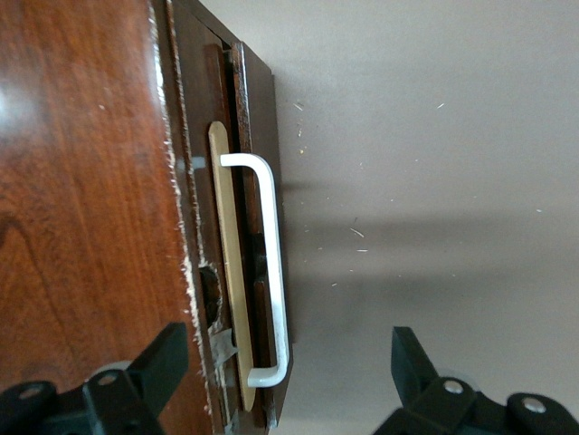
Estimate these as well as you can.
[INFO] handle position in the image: (270, 273)
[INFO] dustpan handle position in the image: no dustpan handle visible
